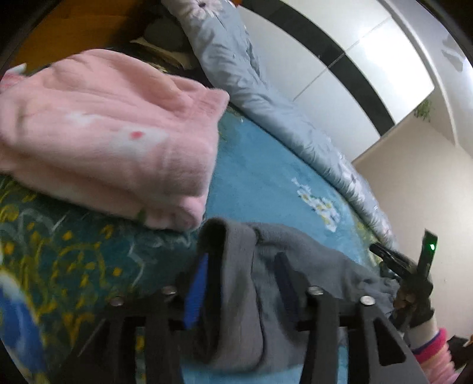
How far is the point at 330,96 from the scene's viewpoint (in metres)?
1.397

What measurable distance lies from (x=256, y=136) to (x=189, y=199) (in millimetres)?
374

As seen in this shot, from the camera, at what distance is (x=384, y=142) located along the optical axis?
2.581m

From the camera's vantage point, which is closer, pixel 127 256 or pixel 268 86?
pixel 127 256

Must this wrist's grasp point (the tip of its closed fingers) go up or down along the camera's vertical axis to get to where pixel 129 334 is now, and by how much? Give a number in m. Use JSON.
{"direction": "down", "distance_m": 0.019}

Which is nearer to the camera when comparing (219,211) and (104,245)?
(104,245)

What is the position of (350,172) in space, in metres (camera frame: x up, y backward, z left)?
(0.160, -0.731, -0.530)

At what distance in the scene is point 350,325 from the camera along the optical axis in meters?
0.056

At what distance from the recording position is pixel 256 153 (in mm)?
407

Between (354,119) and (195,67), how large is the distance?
1802 mm

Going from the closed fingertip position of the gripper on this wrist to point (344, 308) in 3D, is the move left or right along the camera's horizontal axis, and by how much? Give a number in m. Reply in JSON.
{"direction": "right", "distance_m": 0.047}

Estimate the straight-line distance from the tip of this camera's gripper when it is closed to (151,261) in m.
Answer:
0.081

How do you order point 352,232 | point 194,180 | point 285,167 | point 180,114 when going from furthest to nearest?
point 352,232
point 285,167
point 180,114
point 194,180

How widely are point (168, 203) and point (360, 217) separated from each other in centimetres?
89.3

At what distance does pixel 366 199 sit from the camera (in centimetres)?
74.2

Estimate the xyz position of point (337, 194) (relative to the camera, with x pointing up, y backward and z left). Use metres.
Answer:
(0.049, -0.657, -0.398)

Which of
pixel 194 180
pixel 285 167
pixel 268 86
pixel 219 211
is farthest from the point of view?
pixel 268 86

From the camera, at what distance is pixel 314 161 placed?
595 millimetres

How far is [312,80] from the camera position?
1316mm

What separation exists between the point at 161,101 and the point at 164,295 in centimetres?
17.8

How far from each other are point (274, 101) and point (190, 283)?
650mm

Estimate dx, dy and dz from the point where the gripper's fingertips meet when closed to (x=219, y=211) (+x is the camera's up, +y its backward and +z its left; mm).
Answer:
(30, -105, 26)

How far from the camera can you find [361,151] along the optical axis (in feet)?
5.692

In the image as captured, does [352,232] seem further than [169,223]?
Yes

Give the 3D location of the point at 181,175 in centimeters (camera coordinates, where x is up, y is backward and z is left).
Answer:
(1.9, -10.6, 3.5)

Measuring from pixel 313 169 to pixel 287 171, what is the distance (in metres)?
0.217

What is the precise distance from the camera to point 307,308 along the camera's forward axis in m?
0.065
